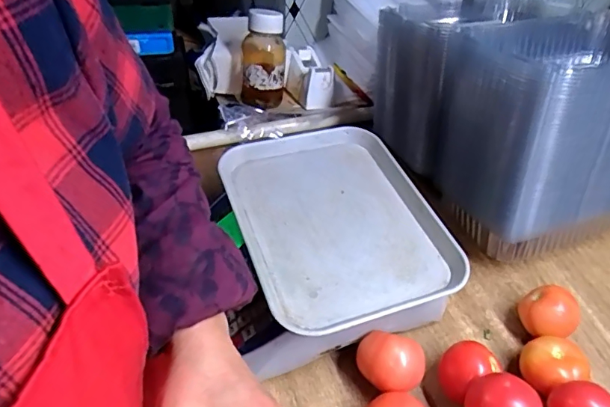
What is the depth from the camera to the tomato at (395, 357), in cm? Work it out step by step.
Opposite edges: (356, 361), (425, 361)
Real span parallel to the image plane ≈ 7.3 cm
Span in the image = 425 − 356 = 69 px
Focal length ≈ 470 px
Distance = focal length × real span / span in the image = 470 × 7.3 / 69 = 49.7 cm
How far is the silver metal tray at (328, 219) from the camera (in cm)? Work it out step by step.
Opposite edges: (311, 132), (381, 317)
Real span parallel to the image plane ≈ 22.6 cm
Span in the image = √((381 − 311)² + (317 − 132)²) = 198 px
Distance = focal length × real span / span in the image = 470 × 22.6 / 198 = 53.6 cm
